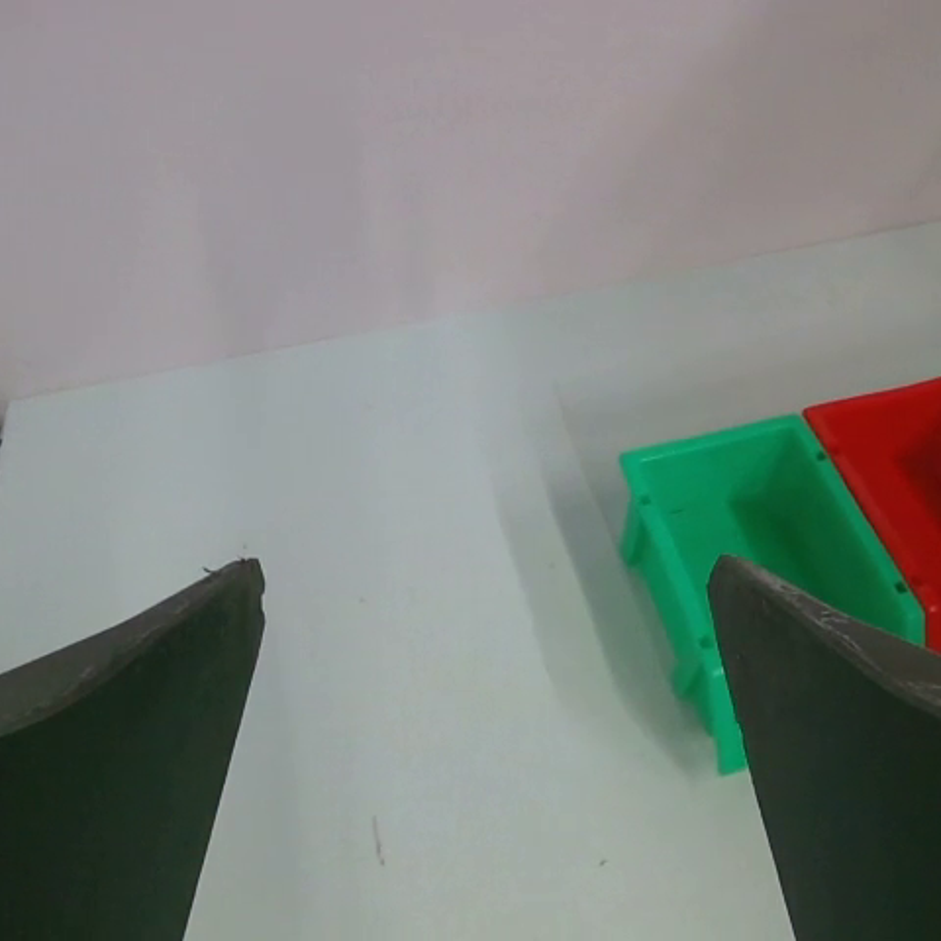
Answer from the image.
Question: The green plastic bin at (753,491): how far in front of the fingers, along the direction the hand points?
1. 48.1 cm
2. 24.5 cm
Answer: 2.

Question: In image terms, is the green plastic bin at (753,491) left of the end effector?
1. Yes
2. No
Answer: 2.

